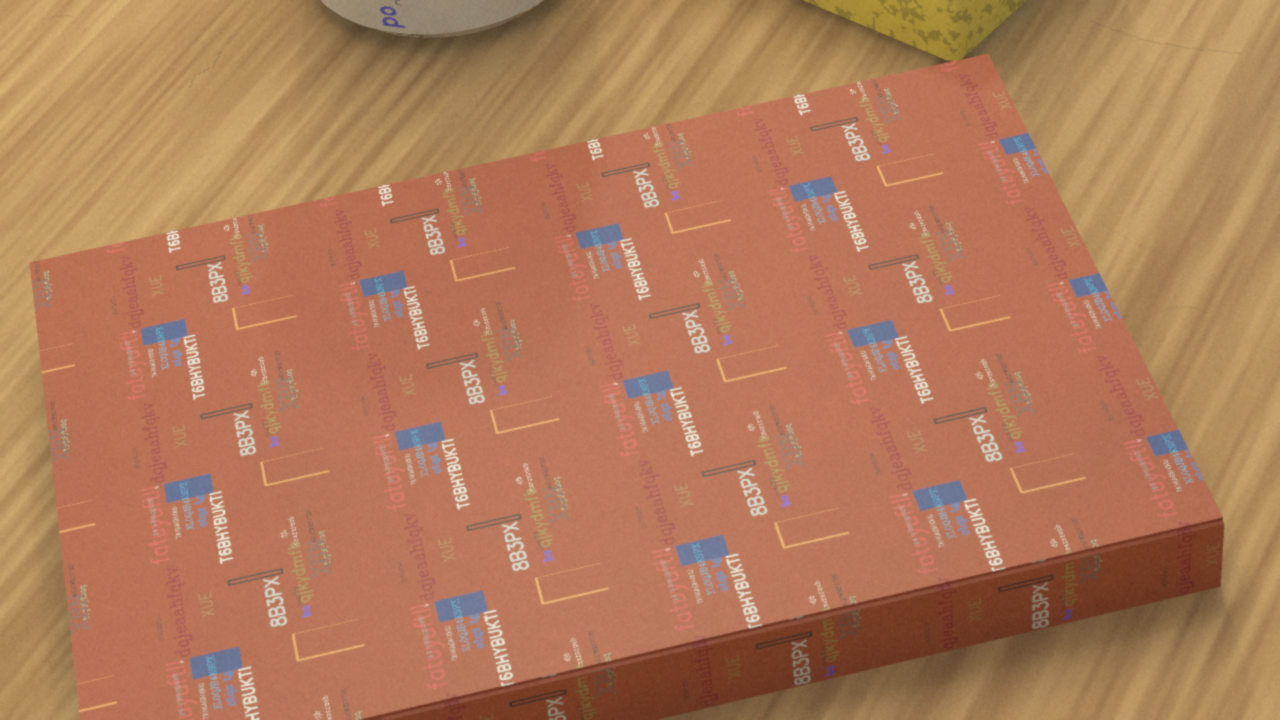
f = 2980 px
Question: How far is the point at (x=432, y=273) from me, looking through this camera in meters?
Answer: 0.695 metres or so.

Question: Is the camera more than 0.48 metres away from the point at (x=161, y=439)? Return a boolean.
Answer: True

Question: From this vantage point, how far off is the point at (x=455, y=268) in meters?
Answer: 0.695 metres.

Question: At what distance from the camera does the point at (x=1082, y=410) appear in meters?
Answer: Estimated at 0.643 metres.

